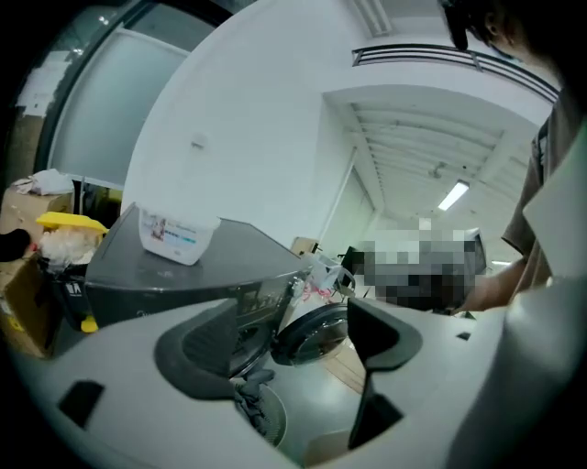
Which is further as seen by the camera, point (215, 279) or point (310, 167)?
point (310, 167)

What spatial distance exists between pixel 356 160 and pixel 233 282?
2822mm

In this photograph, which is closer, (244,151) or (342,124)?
(244,151)

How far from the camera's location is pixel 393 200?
12.473ft

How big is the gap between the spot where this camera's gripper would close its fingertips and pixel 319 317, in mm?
499

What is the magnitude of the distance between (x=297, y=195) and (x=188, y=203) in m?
1.064

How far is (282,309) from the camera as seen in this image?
433mm

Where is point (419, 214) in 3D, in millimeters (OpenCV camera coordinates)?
(4122, -626, 3586)

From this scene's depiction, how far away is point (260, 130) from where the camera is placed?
0.927 meters

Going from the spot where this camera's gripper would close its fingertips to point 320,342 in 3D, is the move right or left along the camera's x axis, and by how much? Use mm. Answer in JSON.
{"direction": "right", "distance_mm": 115}

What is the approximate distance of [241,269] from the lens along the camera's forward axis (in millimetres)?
299

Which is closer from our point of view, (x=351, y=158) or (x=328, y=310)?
(x=328, y=310)

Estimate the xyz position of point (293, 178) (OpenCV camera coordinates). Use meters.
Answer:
(-0.007, -0.573, 1.359)

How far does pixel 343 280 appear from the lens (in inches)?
94.93

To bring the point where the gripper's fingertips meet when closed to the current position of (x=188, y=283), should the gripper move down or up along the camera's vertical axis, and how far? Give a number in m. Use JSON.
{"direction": "down", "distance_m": 0.028}

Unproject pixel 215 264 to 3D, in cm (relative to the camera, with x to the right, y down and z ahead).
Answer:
(-17.0, 6.6, 27.3)

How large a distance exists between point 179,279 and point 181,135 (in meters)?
0.939

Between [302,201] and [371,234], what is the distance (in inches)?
158.86

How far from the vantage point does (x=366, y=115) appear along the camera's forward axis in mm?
1411

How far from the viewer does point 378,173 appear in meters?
2.797

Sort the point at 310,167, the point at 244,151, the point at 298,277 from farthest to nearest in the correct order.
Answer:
the point at 310,167 → the point at 244,151 → the point at 298,277

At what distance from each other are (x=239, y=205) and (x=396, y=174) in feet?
10.246

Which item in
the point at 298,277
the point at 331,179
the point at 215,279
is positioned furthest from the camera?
the point at 331,179

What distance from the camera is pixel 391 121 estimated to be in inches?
49.90

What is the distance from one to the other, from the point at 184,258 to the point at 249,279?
136 mm

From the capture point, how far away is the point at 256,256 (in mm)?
399

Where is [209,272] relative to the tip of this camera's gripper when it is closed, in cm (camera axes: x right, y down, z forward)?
(-17.2, 2.2, 13.0)
